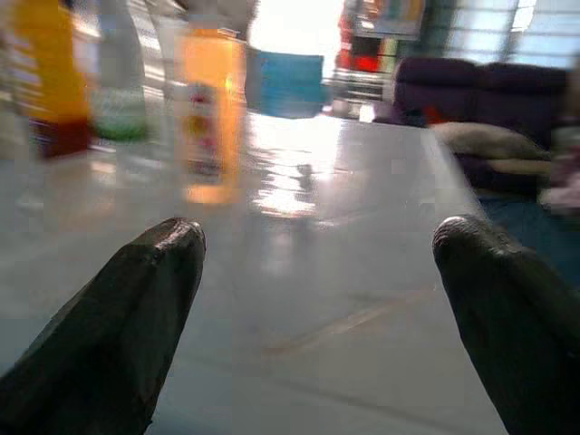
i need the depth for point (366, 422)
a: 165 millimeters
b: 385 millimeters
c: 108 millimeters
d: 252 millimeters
a
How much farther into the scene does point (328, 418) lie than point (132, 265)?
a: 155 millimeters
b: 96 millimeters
b
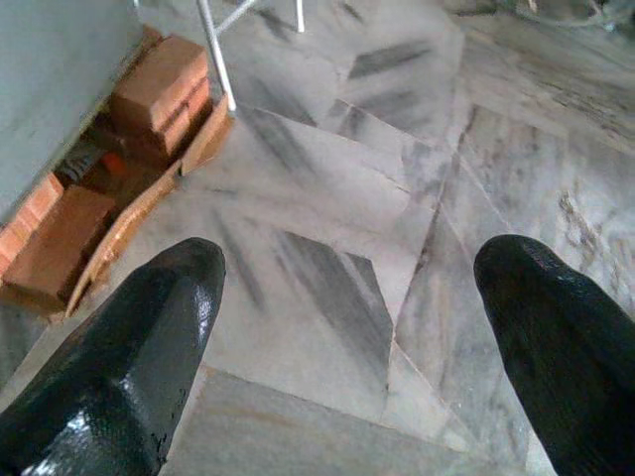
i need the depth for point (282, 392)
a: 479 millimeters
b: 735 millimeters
b
